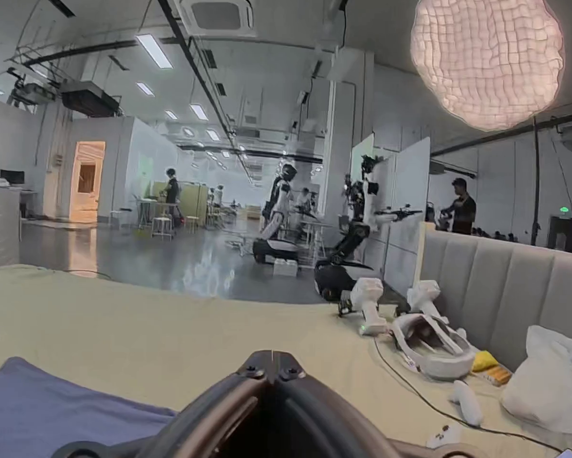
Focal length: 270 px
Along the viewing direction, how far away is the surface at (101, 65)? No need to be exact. 5.2 m
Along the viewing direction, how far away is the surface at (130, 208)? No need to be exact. 6.2 m
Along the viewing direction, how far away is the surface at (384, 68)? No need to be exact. 6.1 m
